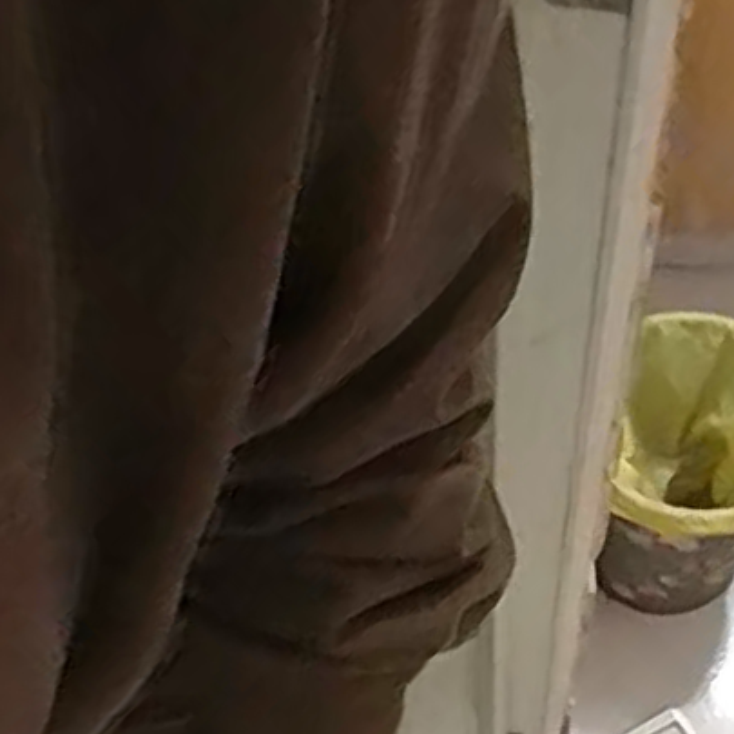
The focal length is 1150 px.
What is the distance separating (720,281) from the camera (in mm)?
1814

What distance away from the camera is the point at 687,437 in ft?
4.352

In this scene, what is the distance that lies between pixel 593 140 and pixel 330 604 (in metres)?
0.213

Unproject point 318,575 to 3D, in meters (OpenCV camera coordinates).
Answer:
(-0.016, 0.067, 0.365)

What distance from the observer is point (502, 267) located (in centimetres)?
33.7

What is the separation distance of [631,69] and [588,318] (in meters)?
0.140

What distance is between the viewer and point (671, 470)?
4.463 ft

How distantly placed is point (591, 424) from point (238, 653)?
0.280 metres

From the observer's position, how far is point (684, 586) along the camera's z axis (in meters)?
1.264

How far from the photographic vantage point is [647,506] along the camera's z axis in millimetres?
1133

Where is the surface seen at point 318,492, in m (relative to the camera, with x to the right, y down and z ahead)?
(-0.014, 0.038, 0.348)

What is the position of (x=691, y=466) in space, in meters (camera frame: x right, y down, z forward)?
(0.388, 0.118, 1.336)

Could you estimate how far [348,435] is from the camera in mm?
341

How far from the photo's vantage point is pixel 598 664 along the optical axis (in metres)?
1.364

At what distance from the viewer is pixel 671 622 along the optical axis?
4.422 ft
